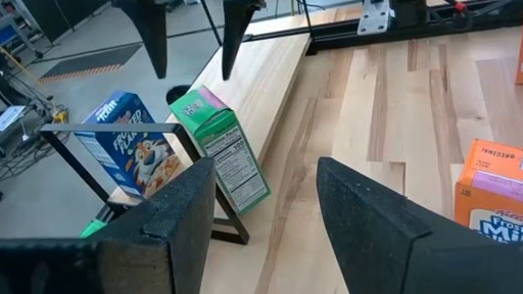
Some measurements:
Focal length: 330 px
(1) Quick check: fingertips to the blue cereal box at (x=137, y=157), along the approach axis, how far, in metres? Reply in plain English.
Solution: The blue cereal box at (x=137, y=157) lies ahead of the gripper tips, along the gripper axis, by 0.252 m.
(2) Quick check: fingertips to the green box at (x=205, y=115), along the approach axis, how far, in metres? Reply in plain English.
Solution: The green box at (x=205, y=115) lies ahead of the gripper tips, along the gripper axis, by 0.177 m.
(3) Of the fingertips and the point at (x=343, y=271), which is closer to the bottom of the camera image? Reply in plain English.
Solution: The point at (x=343, y=271) is nearer the bottom of the camera image than the fingertips.
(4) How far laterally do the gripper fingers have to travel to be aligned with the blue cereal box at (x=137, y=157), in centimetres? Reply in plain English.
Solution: To line the gripper up with the blue cereal box at (x=137, y=157), it needs to move 12.8 cm to the left.
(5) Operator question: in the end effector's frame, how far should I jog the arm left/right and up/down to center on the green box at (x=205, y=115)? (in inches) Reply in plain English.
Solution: The sideways and vertical offset from the gripper's axis to the green box at (x=205, y=115) is 1.5 in to the left and 1.8 in down.
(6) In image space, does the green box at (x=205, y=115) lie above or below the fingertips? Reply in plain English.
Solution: The green box at (x=205, y=115) appears above the fingertips in the picture.
